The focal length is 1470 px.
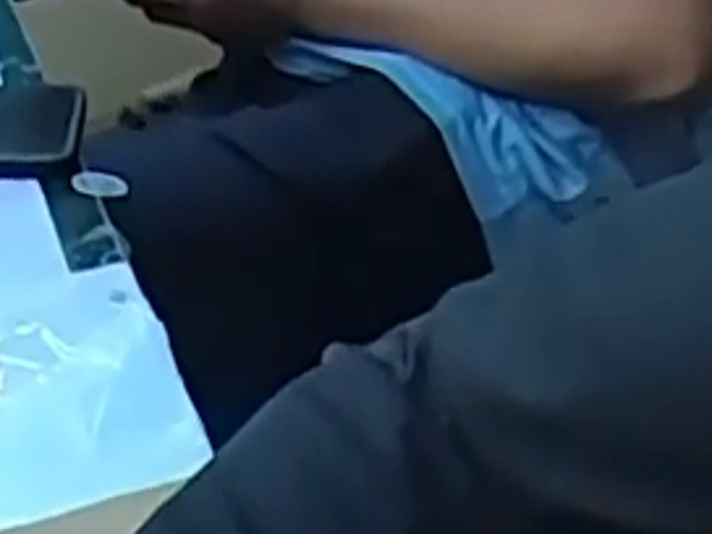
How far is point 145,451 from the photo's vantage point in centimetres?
54.3

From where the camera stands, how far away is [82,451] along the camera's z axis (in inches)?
21.33

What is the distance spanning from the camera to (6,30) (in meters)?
0.842

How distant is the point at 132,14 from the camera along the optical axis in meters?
1.032

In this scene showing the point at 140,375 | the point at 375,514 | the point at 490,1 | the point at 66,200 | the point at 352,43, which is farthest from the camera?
the point at 352,43

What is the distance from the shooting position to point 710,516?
313mm

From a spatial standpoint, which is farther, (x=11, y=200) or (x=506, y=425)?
(x=11, y=200)

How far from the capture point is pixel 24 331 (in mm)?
611

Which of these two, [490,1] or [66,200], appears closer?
[66,200]

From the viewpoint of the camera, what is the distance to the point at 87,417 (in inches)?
21.96

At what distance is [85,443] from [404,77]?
17.23 inches

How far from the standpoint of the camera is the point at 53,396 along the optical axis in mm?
571

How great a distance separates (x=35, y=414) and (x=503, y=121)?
44.9 centimetres

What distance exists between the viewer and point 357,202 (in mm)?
890

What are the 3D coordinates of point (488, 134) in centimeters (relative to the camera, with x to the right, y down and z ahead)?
(8.2, -8.2, 91.8)

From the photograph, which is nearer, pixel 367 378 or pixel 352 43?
pixel 367 378

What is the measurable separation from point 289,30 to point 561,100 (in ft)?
0.640

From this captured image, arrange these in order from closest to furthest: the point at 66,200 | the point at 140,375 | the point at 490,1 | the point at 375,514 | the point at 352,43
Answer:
the point at 375,514 < the point at 140,375 < the point at 66,200 < the point at 490,1 < the point at 352,43

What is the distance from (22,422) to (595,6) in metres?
0.459

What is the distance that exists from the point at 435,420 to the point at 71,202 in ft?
1.302

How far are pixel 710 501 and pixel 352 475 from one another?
0.079m

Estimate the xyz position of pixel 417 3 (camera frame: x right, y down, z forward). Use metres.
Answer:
(0.039, -0.166, 0.929)

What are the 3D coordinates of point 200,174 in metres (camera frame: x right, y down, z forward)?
(-0.092, -0.055, 0.866)
